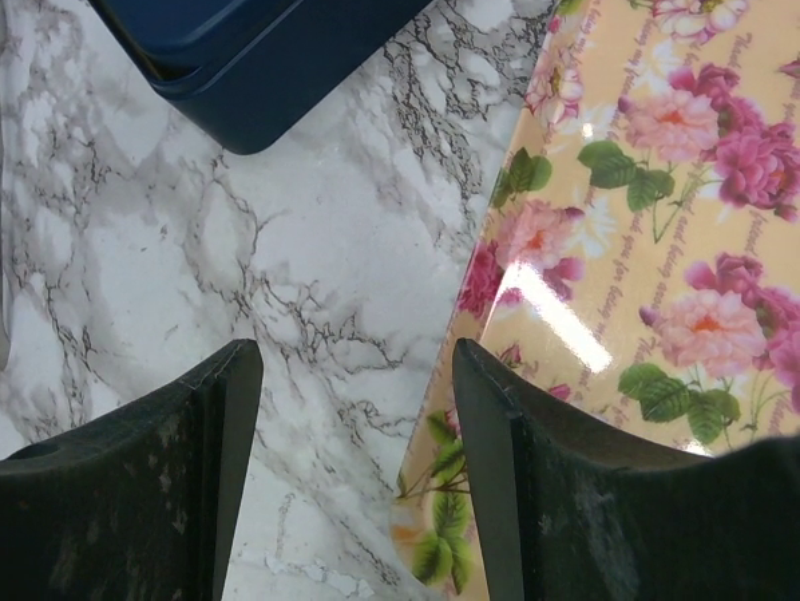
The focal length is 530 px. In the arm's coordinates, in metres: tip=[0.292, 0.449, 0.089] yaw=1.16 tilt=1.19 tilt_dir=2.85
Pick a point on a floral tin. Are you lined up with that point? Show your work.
Floral tin: at (632, 283)
Spot straight below the gripper: (413, 380)
Error right in the image ≈ 0.085 m
Error up in the image ≈ 0.030 m
Image right, in the arm's axes = (cos(yaw), sin(yaw)) = (cos(1.16), sin(1.16)) = (0.399, 0.917)
Image up, in the arm's axes = (-sin(yaw), cos(yaw)) = (-0.917, 0.399)
Move = error right · image right + error up · image up = 0.085 · (0.399, 0.917) + 0.030 · (-0.917, 0.399) = (0.006, 0.090) m
Target = tip + move = (0.292, 0.449) + (0.006, 0.090) = (0.298, 0.539) m
Distance to move = √(0.006² + 0.090²) = 0.090 m
Lined up (within 0.02 m)? 0.090 ≥ 0.02, so no
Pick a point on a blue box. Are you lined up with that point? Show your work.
Blue box: at (242, 42)
Spot straight below the gripper: (413, 380)
Error right in the image ≈ -0.051 m
Error up in the image ≈ 0.129 m
Image right, in the arm's axes = (cos(yaw), sin(yaw)) = (cos(1.16), sin(1.16)) = (0.399, 0.917)
Image up, in the arm's axes = (-sin(yaw), cos(yaw)) = (-0.917, 0.399)
Move = error right · image right + error up · image up = -0.051 · (0.399, 0.917) + 0.129 · (-0.917, 0.399) = (-0.139, 0.005) m
Target = tip + move = (0.292, 0.449) + (-0.139, 0.005) = (0.153, 0.454) m
Distance to move = √((-0.139)² + 0.005²) = 0.139 m
Lined up (within 0.02 m)? 0.139 ≥ 0.02, so no
